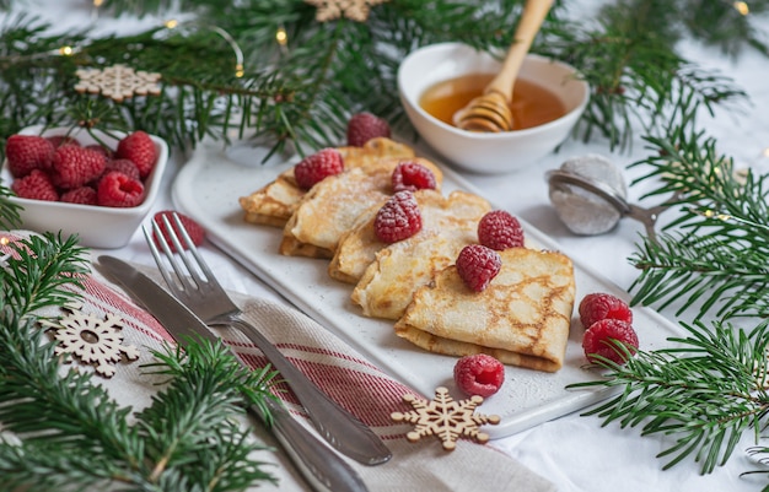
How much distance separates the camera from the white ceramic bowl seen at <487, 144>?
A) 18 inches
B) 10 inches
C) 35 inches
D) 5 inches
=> C) 35 inches
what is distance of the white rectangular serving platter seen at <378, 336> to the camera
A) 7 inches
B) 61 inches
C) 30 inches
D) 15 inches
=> C) 30 inches
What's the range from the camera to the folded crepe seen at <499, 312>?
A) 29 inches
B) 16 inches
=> A) 29 inches
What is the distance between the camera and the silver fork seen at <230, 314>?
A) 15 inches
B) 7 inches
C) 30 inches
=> C) 30 inches
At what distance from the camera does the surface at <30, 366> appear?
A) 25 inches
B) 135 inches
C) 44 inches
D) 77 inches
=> A) 25 inches
